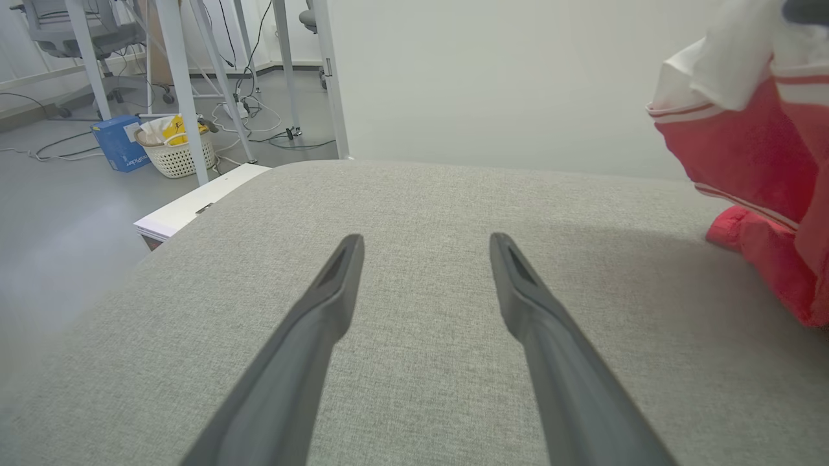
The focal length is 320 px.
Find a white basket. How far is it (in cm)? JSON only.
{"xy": [171, 159], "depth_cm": 118.5}
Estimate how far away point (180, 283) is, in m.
0.268
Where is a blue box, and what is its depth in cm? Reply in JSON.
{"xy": [113, 131], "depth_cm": 121.0}
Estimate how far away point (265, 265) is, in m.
0.278
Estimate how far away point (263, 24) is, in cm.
259.0
